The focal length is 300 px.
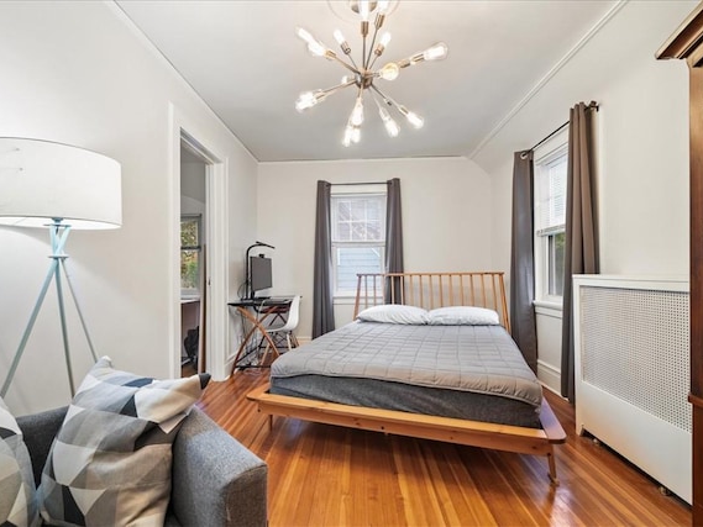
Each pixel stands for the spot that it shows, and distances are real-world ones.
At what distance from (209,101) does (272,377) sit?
91.1 inches

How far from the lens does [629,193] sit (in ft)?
6.17

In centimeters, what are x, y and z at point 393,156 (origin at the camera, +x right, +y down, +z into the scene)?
(55, -140, 393)

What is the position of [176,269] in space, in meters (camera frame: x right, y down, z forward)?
(-1.24, 0.04, 2.15)

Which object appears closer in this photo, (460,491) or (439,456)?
(460,491)

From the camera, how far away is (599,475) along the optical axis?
1514mm

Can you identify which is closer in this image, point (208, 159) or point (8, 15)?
point (8, 15)

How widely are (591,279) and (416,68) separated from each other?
181 cm

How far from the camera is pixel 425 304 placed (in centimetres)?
395

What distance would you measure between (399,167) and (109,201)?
11.3 feet

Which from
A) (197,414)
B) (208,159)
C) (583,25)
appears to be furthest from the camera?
(208,159)

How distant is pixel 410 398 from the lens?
1.59 metres

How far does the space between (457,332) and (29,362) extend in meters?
2.60

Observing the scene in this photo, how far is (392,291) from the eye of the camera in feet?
12.6

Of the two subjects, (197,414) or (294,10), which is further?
(294,10)

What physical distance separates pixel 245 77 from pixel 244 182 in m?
1.54

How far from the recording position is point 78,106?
1.46m

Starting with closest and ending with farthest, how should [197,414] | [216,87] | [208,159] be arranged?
[197,414], [216,87], [208,159]

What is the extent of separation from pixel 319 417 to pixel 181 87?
252cm

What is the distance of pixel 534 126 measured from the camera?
2.73 meters

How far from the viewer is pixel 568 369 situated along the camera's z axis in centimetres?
221

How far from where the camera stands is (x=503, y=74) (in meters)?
2.23

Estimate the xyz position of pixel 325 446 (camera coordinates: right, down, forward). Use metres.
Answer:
(-0.16, 1.11, 1.84)
